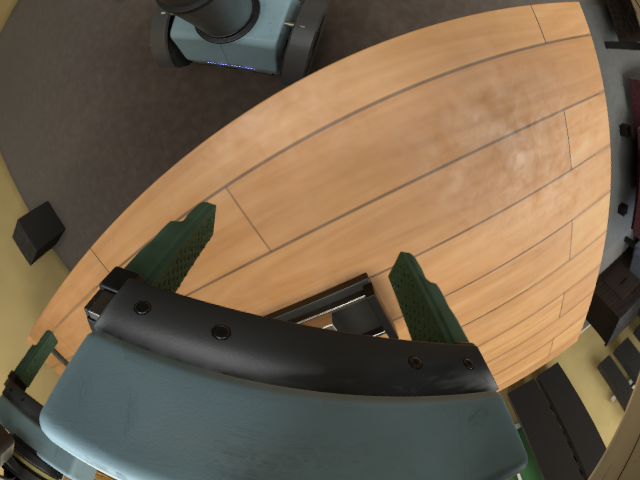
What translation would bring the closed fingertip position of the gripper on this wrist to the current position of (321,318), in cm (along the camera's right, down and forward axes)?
(0.9, 12.3, 25.5)

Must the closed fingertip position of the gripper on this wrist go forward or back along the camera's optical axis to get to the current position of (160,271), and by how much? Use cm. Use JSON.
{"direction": "back", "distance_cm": 7.1}

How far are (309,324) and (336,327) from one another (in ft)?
0.147

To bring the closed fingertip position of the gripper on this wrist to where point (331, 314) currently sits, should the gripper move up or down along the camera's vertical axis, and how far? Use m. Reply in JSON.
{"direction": "down", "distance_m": 0.116}

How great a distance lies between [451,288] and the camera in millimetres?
445

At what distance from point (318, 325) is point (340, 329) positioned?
0.129ft

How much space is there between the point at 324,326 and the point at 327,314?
0.079 feet

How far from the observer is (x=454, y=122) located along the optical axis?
0.307 m

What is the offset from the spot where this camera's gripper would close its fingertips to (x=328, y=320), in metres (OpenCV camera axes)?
(0.020, 0.123, 0.244)

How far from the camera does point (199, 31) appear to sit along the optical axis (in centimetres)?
52.5

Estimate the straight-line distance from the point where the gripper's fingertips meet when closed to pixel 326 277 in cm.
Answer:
27.7

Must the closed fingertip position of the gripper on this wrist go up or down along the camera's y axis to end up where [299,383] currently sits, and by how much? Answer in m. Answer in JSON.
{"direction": "down", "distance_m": 0.028}

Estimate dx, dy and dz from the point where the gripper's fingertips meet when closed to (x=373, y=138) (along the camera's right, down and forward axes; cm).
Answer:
(7.6, -13.3, 16.8)

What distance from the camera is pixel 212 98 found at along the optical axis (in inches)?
37.25

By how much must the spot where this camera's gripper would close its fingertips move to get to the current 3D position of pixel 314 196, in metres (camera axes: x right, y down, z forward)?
(0.000, -0.061, 0.205)

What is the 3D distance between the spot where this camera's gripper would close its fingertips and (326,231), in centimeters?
23.2

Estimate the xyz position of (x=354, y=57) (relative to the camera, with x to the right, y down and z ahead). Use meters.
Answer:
(0.042, -0.224, 0.269)

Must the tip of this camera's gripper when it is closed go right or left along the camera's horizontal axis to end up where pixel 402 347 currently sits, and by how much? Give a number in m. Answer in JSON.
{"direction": "right", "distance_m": 0.030}

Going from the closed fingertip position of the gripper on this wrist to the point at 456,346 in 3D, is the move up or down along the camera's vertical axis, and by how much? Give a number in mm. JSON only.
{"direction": "down", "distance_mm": 32}

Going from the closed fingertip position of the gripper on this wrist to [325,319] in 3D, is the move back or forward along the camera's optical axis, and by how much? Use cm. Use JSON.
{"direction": "forward", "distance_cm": 24.9}
